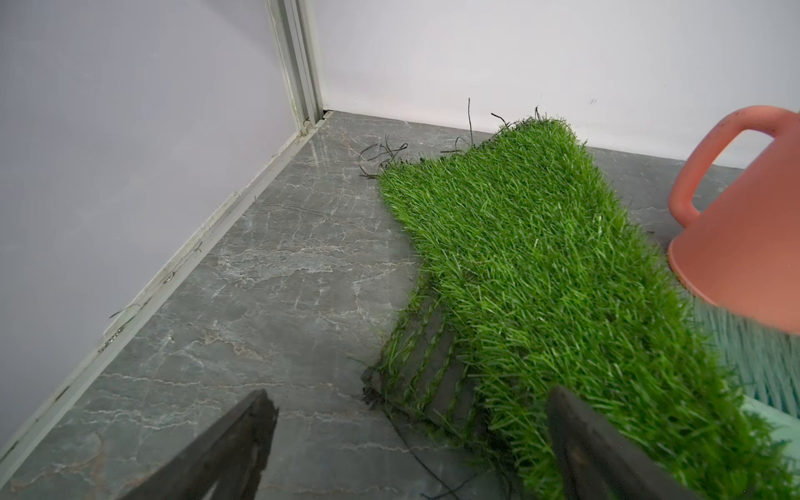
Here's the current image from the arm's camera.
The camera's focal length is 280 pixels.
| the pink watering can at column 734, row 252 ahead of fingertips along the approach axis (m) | 0.105 |
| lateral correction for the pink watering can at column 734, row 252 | right |
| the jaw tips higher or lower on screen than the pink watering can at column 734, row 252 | lower |
